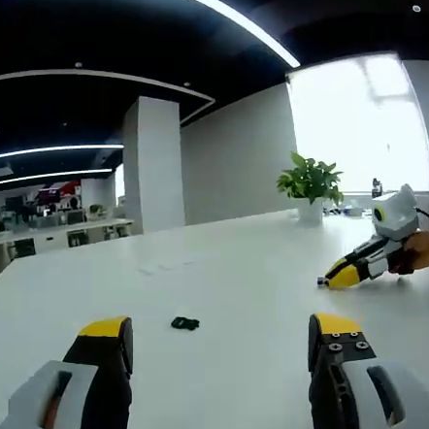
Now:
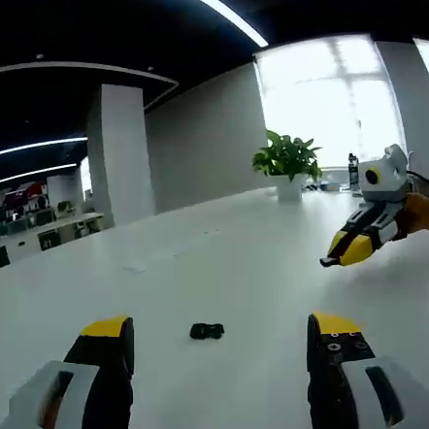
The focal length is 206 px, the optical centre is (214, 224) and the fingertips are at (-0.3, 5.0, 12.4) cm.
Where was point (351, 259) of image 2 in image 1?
[339, 284]
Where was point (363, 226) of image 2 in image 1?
[359, 257]
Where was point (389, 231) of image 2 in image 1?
[380, 266]
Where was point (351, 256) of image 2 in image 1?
[339, 282]
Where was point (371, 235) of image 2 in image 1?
[359, 267]
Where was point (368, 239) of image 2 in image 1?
[355, 270]
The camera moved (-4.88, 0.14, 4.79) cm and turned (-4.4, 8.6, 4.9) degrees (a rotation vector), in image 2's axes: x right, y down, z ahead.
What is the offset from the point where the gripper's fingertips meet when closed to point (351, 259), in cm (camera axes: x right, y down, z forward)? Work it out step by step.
Match in image 1: (339, 284)
Lens distortion: too large to triangulate
Depth ≈ 20.6 cm
Right of the camera ≈ 16.6 cm
Down from the camera ≈ 4.3 cm
Offset = (right, down, depth) − fingertips = (16.6, 4.3, 20.6) − (-0.3, 5.0, 12.4) = (16.9, -0.7, 8.2) cm
Would the fingertips close on that exact spot? no
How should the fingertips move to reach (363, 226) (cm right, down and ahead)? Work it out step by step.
Match in image 1: (359, 257)
Lens distortion: too large to triangulate
Depth ≈ 24.0 cm
Right of the camera ≈ 21.5 cm
Down from the camera ≈ 0.4 cm
Offset = (right, down, depth) − fingertips = (21.5, 0.4, 24.0) − (-0.3, 5.0, 12.4) = (21.8, -4.6, 11.6) cm
Would the fingertips close on that exact spot? no
